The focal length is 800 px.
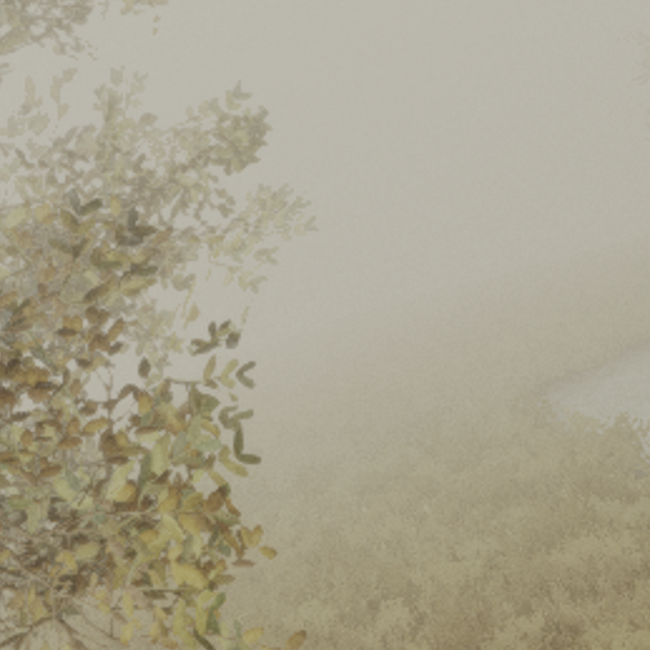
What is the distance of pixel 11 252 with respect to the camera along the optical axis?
4961mm

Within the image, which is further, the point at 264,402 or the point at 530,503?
the point at 264,402

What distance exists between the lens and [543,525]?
937 centimetres

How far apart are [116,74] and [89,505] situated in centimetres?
582

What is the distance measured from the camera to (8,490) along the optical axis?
7.56 m

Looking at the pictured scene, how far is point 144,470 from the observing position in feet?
13.4

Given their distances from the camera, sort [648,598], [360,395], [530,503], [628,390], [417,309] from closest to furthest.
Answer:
[648,598], [530,503], [628,390], [360,395], [417,309]

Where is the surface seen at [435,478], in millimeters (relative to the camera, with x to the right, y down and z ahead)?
(1440, 1927, 12070)

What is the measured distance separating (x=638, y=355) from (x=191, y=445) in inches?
605

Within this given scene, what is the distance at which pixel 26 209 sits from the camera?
4.77 metres

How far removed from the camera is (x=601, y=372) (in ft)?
56.9

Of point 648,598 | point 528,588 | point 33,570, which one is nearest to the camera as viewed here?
point 33,570

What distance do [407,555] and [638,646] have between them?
3.63m

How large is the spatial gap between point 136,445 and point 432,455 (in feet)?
30.2

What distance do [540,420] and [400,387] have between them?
6191 mm

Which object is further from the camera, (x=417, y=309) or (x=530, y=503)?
(x=417, y=309)

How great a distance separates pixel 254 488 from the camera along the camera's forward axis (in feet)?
49.4

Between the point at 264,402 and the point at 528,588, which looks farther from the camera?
the point at 264,402

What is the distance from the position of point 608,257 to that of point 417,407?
20.0 metres

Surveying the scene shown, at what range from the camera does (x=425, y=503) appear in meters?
11.3

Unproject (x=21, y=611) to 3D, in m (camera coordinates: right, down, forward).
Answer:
(-1.51, 1.34, 4.25)

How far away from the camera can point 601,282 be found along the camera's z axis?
2784 cm
